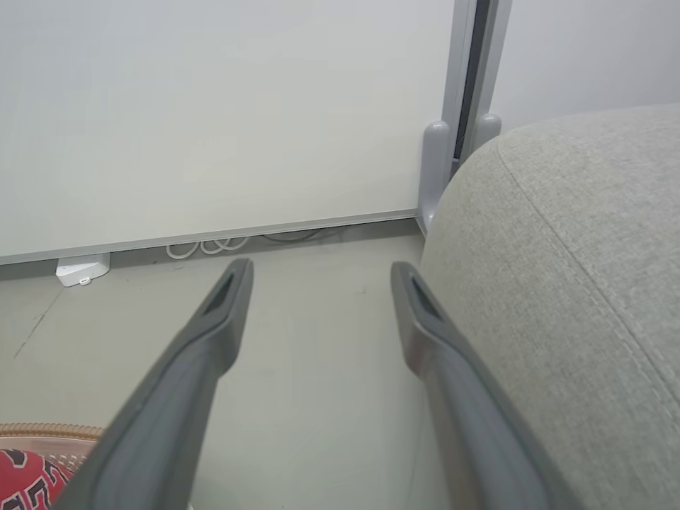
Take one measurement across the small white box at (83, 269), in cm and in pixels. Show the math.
Physical size ≈ 9.8 cm
Edge pixels: (56, 273), (108, 267)
Apparent size = √((108 - 56)² + (273 - 267)²) = 52 px
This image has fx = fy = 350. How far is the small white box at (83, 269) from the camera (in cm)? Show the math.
Depth = focal length · physical size / apparent size = 350 · 9.8 / 52 = 66.0 cm
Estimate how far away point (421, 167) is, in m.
0.582
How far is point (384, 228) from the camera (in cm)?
73.5
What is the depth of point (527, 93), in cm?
51.2
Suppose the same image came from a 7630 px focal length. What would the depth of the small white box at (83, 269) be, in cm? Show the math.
Depth = focal length · physical size / apparent size = 7630 · 9.8 / 52 = 1438.0 cm
